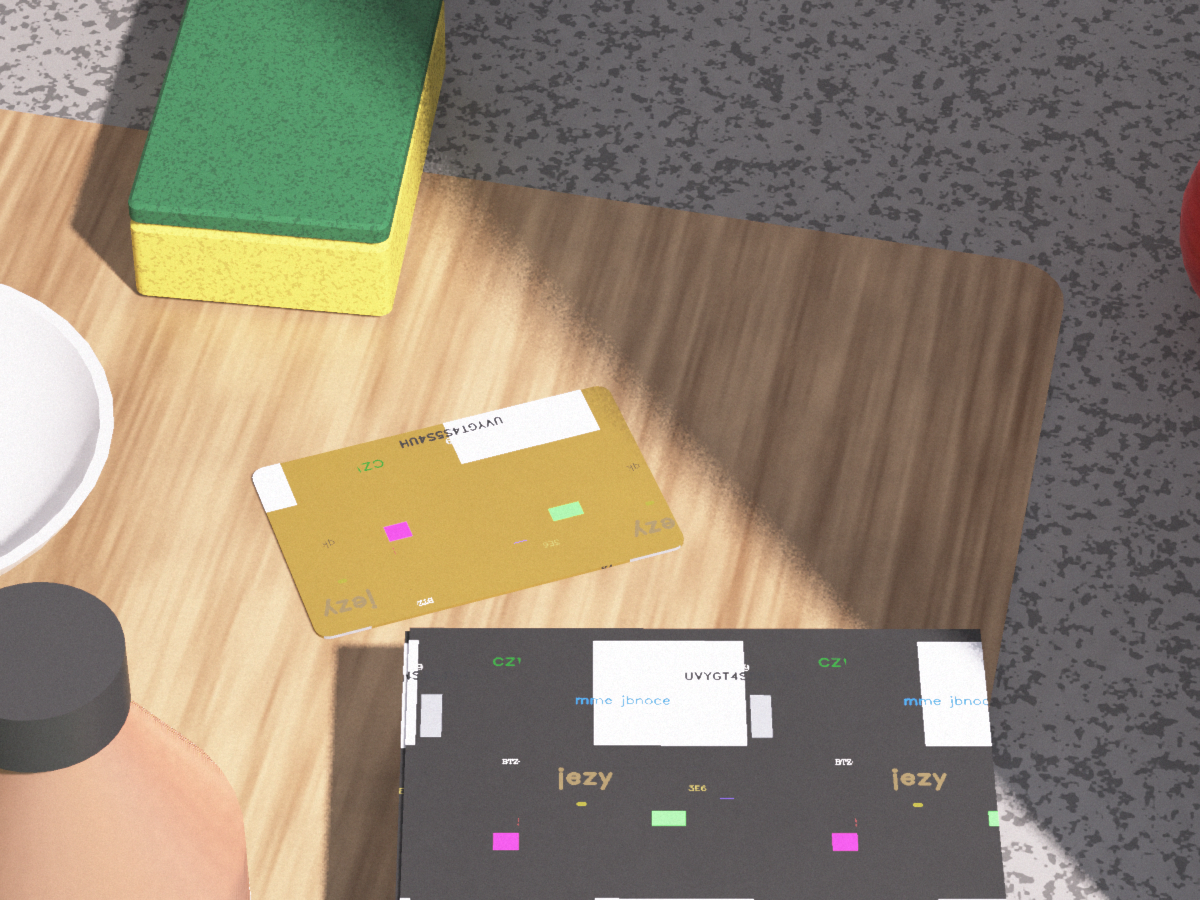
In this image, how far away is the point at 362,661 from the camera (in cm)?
87.7

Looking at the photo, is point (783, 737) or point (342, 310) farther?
point (342, 310)

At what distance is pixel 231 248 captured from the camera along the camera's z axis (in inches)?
36.99

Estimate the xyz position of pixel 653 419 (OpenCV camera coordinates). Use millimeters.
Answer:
(12, -7, 930)

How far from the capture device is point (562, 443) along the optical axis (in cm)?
92.3

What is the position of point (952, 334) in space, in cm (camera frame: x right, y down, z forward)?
(8.3, -2.7, 95.0)

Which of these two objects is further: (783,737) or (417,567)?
(417,567)

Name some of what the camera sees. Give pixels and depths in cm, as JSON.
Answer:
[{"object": "card", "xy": [465, 511], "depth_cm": 90.8}]

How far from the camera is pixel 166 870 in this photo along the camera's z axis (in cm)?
67.3

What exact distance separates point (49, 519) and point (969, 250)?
235mm

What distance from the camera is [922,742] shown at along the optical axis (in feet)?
2.70

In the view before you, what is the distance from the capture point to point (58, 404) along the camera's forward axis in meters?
0.91

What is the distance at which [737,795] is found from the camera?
0.81m

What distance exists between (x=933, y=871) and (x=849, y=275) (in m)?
0.21

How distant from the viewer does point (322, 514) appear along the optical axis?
2.974 feet

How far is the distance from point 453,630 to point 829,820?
0.09 m

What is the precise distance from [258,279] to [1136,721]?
0.761ft

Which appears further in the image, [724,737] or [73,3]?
[73,3]
